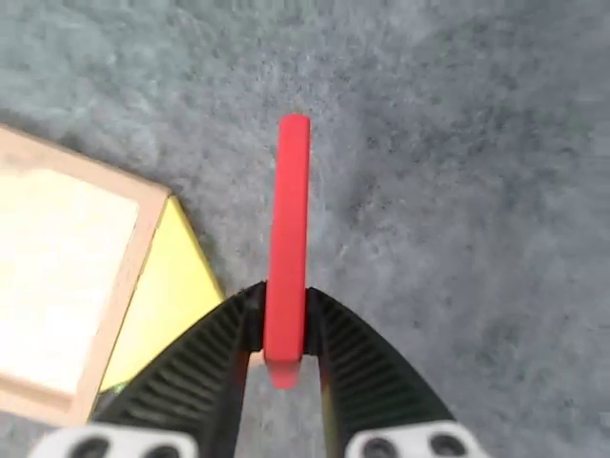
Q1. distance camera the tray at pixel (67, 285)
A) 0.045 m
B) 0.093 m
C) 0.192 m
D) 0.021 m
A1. C)

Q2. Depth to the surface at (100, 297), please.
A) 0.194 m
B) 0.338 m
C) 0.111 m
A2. A)

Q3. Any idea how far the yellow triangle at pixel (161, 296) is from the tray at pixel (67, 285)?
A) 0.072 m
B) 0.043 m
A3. B)

